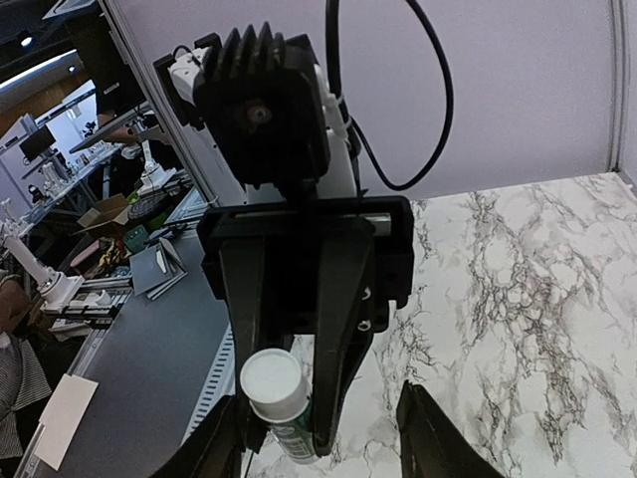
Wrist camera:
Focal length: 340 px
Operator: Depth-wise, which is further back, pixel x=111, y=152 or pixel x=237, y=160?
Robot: pixel x=111, y=152
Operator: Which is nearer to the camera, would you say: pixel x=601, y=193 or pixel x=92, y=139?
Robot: pixel x=601, y=193
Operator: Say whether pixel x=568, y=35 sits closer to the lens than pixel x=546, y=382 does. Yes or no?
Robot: no
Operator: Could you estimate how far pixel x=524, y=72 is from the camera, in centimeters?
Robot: 53.9 cm
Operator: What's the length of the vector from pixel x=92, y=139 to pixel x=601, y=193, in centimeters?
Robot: 133.0 cm
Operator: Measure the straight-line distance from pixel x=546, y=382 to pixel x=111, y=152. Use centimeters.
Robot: 387.8 cm
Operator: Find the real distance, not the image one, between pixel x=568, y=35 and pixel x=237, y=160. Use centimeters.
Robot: 73.6 cm
